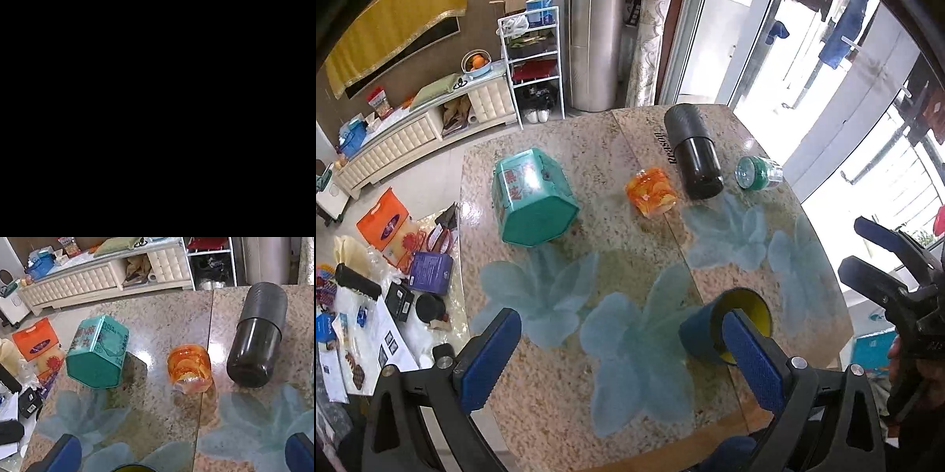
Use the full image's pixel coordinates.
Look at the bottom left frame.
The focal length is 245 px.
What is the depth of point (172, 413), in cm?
37.0
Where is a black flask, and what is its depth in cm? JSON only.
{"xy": [256, 341], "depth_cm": 33.5}
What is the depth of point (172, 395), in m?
0.39
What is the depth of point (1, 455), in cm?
69.7
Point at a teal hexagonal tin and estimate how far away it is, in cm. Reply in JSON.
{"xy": [99, 353], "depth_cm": 36.2}
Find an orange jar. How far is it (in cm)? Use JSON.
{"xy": [188, 369], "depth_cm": 34.3}
